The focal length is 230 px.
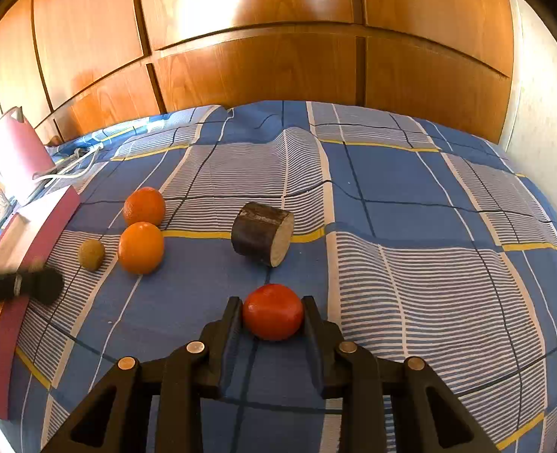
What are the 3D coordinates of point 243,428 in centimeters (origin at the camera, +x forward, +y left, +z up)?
(7.3, 1.5, -9.0)

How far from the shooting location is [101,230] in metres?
0.19

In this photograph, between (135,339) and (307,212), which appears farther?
(307,212)

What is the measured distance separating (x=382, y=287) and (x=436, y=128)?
0.33 m

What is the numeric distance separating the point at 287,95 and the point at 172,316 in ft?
1.30

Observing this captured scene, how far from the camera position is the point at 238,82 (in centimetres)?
36.2

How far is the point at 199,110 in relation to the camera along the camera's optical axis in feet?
1.15

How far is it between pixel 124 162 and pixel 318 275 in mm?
342

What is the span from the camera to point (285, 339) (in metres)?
0.11

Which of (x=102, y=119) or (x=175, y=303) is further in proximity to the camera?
(x=102, y=119)

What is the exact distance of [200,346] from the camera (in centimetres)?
7.3

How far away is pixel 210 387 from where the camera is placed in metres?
0.06

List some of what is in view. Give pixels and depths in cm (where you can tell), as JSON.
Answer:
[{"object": "small brown kiwi", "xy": [92, 254], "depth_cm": 14.3}, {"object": "pink kettle", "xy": [19, 148]}, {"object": "dark bar", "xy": [19, 284]}, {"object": "red tomato", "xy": [273, 311], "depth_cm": 10.0}, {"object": "white cable", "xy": [70, 176]}]

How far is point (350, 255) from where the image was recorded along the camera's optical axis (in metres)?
0.13

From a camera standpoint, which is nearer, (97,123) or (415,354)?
(415,354)

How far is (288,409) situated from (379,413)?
55 mm

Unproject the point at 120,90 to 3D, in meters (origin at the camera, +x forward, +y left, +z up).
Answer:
(0.354, 0.340, 0.306)

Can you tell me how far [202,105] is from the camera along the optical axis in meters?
0.39
